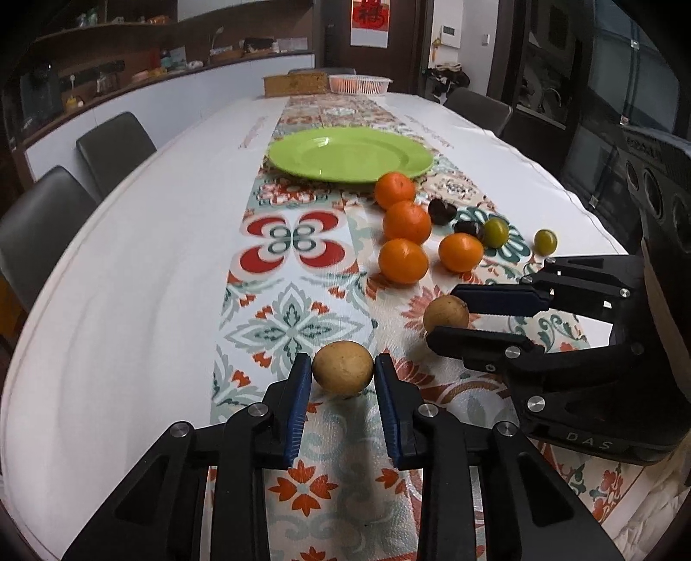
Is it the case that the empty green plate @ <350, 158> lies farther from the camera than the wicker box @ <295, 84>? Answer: No
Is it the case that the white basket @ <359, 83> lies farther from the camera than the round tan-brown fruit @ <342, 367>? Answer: Yes
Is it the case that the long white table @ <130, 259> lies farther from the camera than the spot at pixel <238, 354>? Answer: Yes
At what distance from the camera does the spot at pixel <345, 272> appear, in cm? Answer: 19.2 cm
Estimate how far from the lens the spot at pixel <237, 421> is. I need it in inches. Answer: 2.8 in
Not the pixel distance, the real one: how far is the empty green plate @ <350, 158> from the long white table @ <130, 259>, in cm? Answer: 29.5 cm
